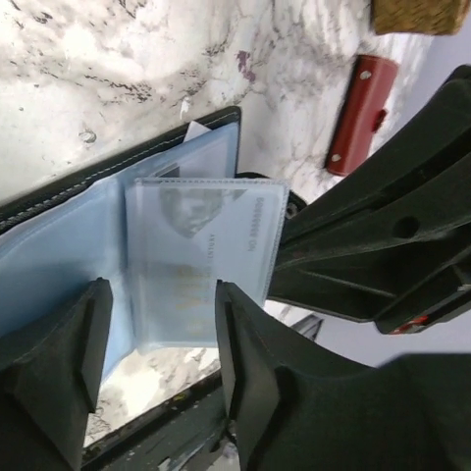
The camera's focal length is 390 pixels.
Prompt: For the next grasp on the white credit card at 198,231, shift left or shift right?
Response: right

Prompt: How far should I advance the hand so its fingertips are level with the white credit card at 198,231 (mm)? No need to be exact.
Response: 15

